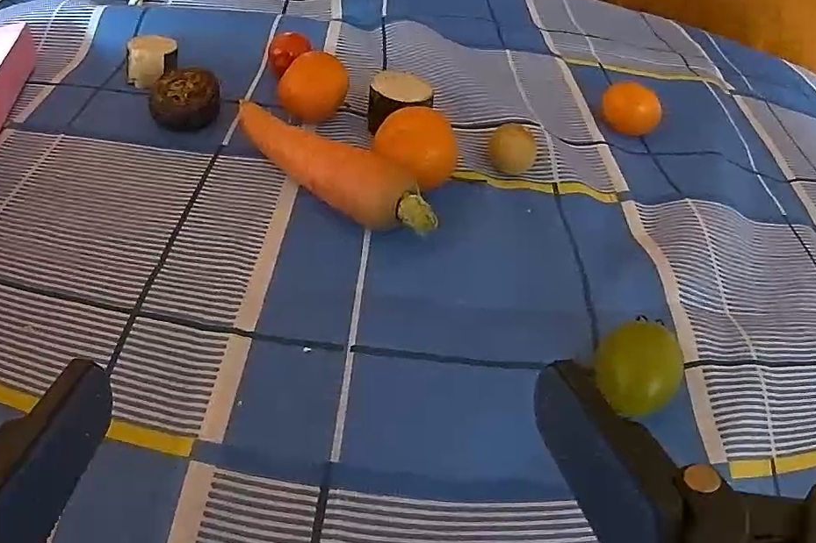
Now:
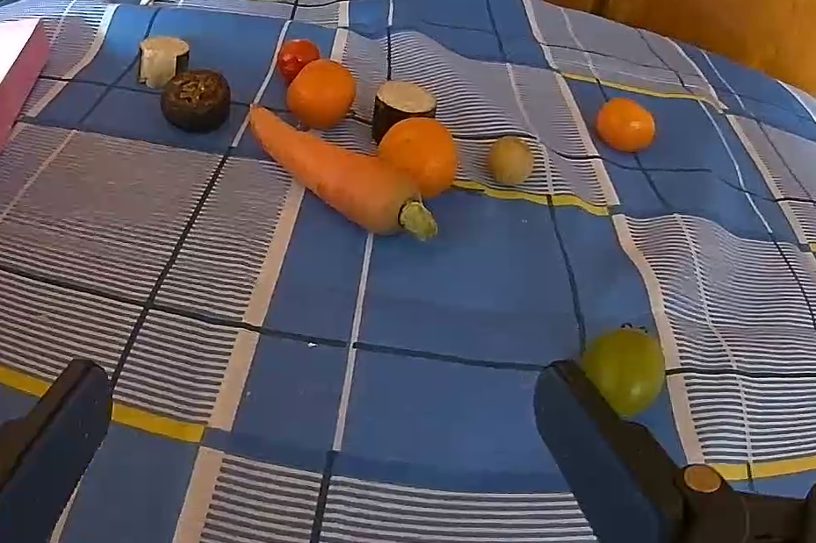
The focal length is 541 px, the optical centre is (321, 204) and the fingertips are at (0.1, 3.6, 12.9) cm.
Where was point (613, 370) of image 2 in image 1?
[629, 366]
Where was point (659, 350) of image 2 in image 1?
[676, 342]
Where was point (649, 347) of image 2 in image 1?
[666, 340]
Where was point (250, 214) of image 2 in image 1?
[241, 214]
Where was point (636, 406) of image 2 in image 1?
[654, 402]
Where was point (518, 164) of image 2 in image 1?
[521, 152]
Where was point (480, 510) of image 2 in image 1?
[483, 520]
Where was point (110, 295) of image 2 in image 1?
[97, 303]
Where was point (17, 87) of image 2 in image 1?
[3, 93]
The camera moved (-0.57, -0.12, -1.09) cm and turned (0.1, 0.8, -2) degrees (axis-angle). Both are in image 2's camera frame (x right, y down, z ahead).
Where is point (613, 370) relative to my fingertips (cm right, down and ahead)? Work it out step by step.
In image 1: (629, 366)
Lens distortion: too large to triangulate
Depth ≈ 16.3 cm
Right of the camera ≈ 10.2 cm
Down from the camera ≈ 5.8 cm
Offset = (right, down, depth) - fingertips = (10.2, 5.8, 16.3) - (0.1, 3.6, 12.9) = (10.1, 2.2, 3.4) cm
Would closing now pinch that exact spot? no
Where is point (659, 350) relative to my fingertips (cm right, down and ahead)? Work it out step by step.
In image 1: (676, 342)
Lens distortion: too large to triangulate
Depth ≈ 16.5 cm
Right of the camera ≈ 12.4 cm
Down from the camera ≈ 5.3 cm
Offset = (right, down, depth) - fingertips = (12.4, 5.3, 16.5) - (0.1, 3.6, 12.9) = (12.3, 1.7, 3.6) cm
Would closing now pinch that exact spot? no
